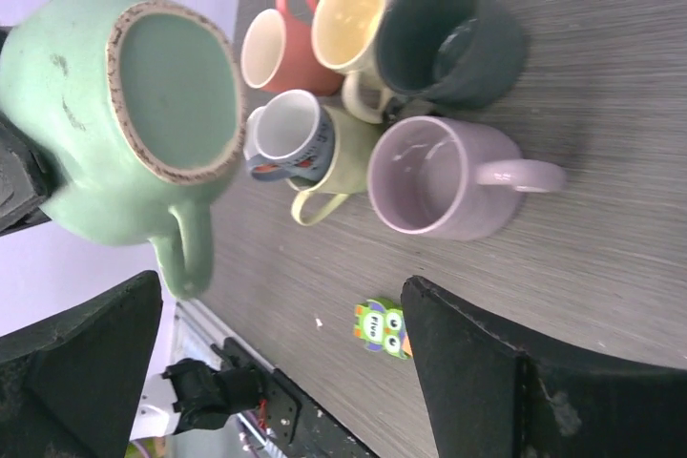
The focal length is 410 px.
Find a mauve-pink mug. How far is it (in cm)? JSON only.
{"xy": [449, 176], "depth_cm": 38.4}
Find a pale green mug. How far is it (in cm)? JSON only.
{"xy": [120, 88], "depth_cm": 10.3}
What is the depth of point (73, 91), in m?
0.107
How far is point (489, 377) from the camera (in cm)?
8.6
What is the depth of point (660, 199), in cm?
26.7
